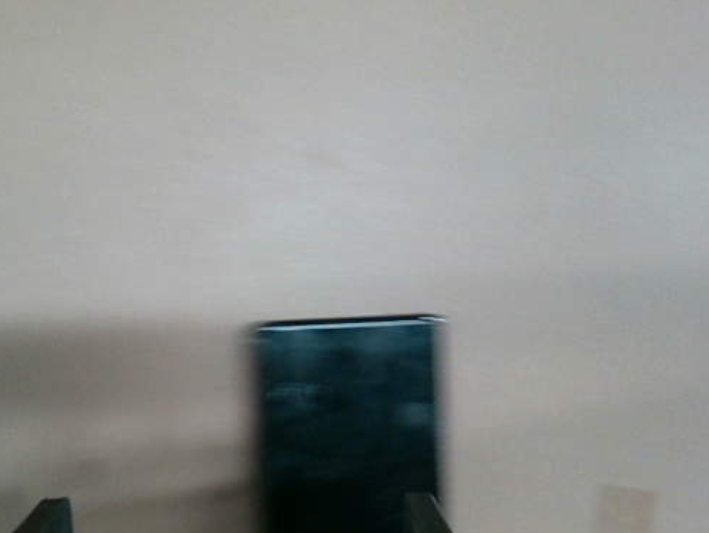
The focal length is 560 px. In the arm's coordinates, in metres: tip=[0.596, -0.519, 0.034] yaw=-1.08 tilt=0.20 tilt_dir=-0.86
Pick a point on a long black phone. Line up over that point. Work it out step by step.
Long black phone: at (347, 469)
Spot straight below the gripper: (226, 460)
Error right in the picture: about 0.045 m
Error up in the picture: about -0.006 m
Picture right, in the arm's axes = (cos(yaw), sin(yaw)) = (cos(-1.08), sin(-1.08)) = (0.471, -0.882)
Picture up, in the arm's axes = (-sin(yaw), cos(yaw)) = (0.882, 0.471)
Move = error right * picture right + error up * picture up = 0.045 * (0.471, -0.882) + (-0.006) * (0.882, 0.471) = (0.016, -0.043) m
New position = tip + move = (0.596, -0.519) + (0.016, -0.043) = (0.612, -0.562) m
Length of the move = sqrt(0.016^2 + (-0.043)^2) = 0.046 m
Lined up already (within 0.02 m)? 0.046 >= 0.02, so no
